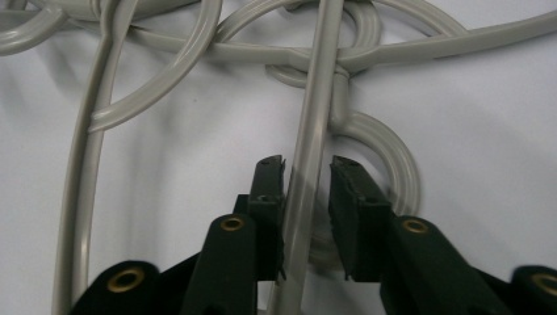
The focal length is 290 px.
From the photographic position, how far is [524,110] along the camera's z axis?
4.80 inches

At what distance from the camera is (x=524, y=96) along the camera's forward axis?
12.4 centimetres

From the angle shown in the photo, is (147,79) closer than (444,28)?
No

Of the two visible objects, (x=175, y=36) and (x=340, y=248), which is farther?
(x=175, y=36)

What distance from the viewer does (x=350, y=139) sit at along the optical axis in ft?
0.419

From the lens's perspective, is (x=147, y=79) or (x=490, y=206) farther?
(x=147, y=79)

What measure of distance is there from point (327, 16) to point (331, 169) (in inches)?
3.25

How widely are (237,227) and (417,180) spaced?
83 millimetres

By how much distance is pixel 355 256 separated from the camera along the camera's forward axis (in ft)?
0.234

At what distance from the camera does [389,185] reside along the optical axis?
0.118 metres

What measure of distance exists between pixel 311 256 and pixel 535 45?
0.465 ft

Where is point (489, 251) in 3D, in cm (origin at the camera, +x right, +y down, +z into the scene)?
(7.8, 3.5, 10.5)

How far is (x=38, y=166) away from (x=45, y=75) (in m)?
0.060

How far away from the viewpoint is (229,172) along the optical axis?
0.427ft

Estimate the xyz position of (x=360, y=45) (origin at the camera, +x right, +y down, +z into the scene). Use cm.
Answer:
(4.0, -5.5, 13.9)

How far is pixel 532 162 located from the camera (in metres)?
0.114

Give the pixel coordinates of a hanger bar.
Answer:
(309, 151)

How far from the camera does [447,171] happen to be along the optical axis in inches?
4.61
